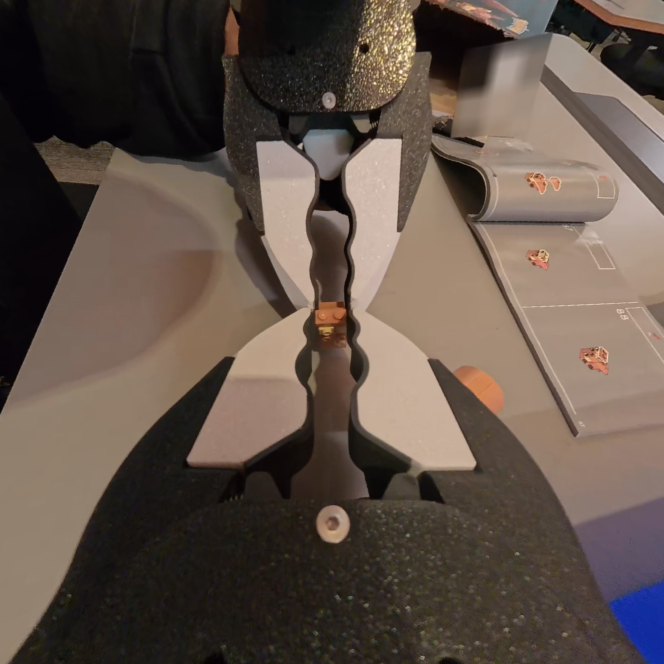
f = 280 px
Relative to the camera, the spot at x=560, y=9 sits at a depth of 1.70 metres.
Relative to the camera, the spot at x=563, y=365 sits at a depth of 0.20 metres.
Relative to the camera, the spot at x=186, y=82 sits at a depth of 0.20 metres.
Relative to the camera, the spot at x=335, y=498 sits at a depth of 0.14 metres.
Relative to the camera, the spot at x=99, y=43 sits at a depth of 0.19 metres.
Relative to the camera, the spot at x=148, y=28 sits at a depth of 0.19 metres.
The depth of the spot at x=650, y=458 is 0.18 metres.
